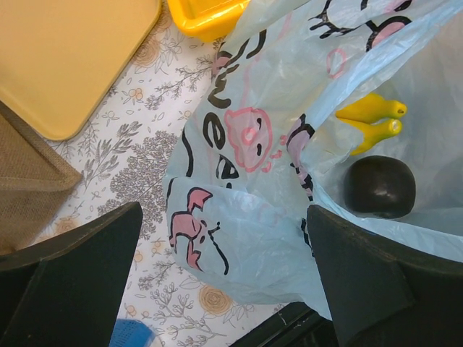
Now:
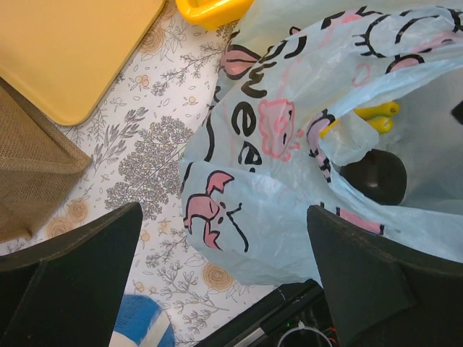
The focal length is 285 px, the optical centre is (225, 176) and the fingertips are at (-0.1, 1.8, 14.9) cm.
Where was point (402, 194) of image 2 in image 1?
[412, 203]
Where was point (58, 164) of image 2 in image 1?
[46, 181]
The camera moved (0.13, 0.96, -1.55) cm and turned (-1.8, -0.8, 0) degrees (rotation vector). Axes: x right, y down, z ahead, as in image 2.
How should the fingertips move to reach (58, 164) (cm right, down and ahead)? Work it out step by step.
Same point in image 1: (46, 181)
Lens distortion: small
With the camera's turn undone = (46, 181) rotated by (1.8, 0.8, 0) degrees = (52, 172)
Shift in y = 172 - 164 = 8 px, too small to triangulate
Depth ~ 32.3 cm
Right of the camera ~ -19.1 cm
Down from the camera ~ -1.3 cm
From the fingertips = (right, down, depth) - fingertips = (-19.1, -1.3, 32.3) - (-0.1, 1.8, 14.9) = (-19.0, -3.1, 17.4) cm
Between the fingers? no
